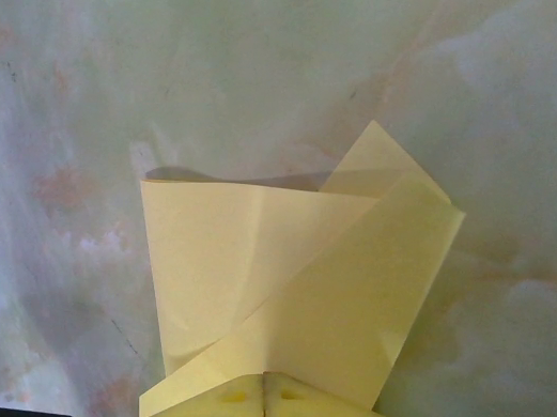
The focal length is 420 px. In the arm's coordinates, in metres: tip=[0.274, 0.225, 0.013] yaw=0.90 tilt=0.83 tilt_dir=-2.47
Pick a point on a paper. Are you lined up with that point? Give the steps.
Paper: pixel (304, 284)
Spot straight below the gripper: (272, 389)
Error right in the picture ~ 0.010 m
Error up in the picture ~ 0.029 m
Picture right, in the arm's axes = (cos(yaw), sin(yaw)) = (cos(0.90), sin(0.90)) = (0.622, 0.783)
Picture up, in the arm's axes = (-sin(yaw), cos(yaw)) = (-0.783, 0.622)
Move = error right * picture right + error up * picture up = 0.010 * (0.622, 0.783) + 0.029 * (-0.783, 0.622) = (-0.016, 0.026) m
Target = tip + move = (0.274, 0.225) + (-0.016, 0.026) = (0.258, 0.251) m
Distance to move = sqrt((-0.016)**2 + 0.026**2) = 0.031 m
Lined up (within 0.02 m)? 0.031 >= 0.02, so no
